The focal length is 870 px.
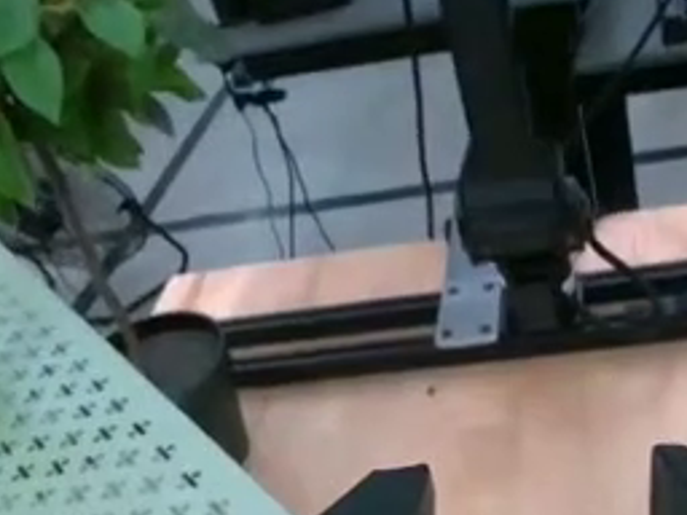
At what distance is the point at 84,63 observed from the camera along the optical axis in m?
0.44

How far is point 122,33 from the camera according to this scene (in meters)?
0.42

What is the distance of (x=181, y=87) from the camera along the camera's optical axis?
0.50 metres

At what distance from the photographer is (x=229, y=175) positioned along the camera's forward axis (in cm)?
274.9

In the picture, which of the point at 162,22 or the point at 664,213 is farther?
the point at 664,213

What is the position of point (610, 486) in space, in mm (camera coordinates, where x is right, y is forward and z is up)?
(176, 547, -151)

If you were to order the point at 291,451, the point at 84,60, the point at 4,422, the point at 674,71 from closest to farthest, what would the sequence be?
the point at 4,422 → the point at 84,60 → the point at 291,451 → the point at 674,71

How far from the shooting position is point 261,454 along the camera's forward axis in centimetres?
67.9

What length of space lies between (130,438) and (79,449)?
0.050 feet

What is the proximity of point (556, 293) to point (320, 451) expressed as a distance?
21.7 cm

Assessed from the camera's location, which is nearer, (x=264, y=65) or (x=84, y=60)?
(x=84, y=60)

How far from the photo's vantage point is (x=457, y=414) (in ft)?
2.12

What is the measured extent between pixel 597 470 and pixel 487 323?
0.17m

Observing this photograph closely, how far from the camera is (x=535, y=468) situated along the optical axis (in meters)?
0.58

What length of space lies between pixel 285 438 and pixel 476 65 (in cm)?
32.4

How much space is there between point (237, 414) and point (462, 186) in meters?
0.23

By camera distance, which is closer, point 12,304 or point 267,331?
point 12,304

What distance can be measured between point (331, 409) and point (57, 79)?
368 millimetres

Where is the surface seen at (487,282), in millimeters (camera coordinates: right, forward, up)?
(123, 729, -22)

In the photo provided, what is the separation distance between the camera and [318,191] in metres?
2.50

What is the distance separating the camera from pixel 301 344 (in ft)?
2.48

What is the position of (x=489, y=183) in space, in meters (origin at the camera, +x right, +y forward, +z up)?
(0.100, 0.583, 0.049)

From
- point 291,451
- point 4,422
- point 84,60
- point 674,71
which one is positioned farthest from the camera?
point 674,71
